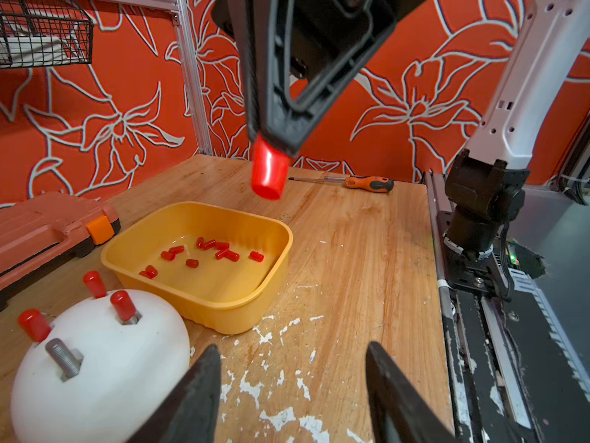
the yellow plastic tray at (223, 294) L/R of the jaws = left
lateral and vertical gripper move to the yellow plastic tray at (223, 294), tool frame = left 9.4 cm; down 16.3 cm
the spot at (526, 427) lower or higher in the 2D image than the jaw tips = lower
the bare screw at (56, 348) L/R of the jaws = left
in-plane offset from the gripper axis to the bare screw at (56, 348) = left 14.2 cm; down 4.8 cm
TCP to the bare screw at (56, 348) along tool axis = 3.8 cm
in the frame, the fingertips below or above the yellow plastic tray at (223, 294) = below
